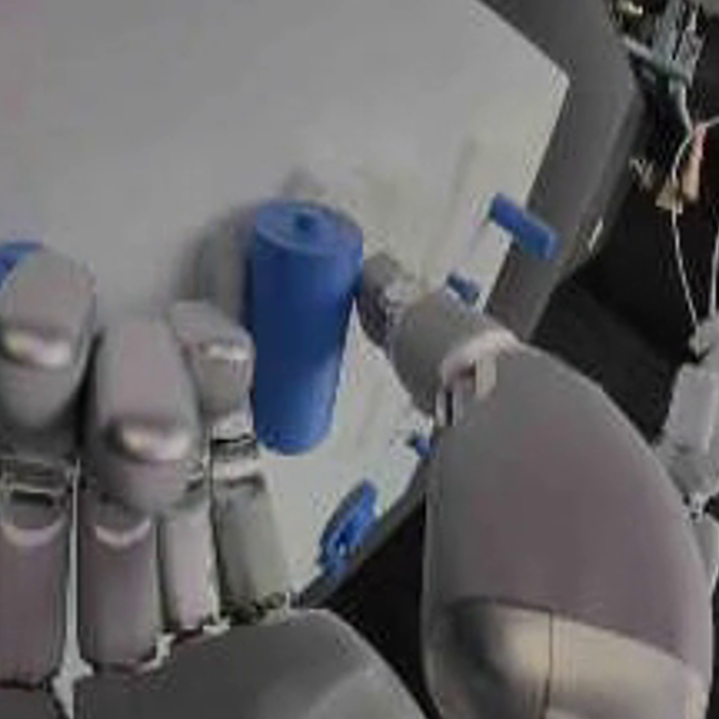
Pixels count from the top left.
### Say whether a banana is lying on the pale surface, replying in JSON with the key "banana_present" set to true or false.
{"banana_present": false}

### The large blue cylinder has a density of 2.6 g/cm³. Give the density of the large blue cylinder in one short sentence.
The large blue cylinder has a density of 2.6 g/cm³.

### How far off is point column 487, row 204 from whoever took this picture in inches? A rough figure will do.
About 11 inches

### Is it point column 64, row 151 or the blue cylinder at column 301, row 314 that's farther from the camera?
The blue cylinder at column 301, row 314

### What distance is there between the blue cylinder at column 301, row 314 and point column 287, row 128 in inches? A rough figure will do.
About 2 inches

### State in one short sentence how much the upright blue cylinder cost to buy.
The photo can't show what the blue cylinder cost.

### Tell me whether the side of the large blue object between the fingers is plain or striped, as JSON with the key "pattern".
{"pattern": "plain"}

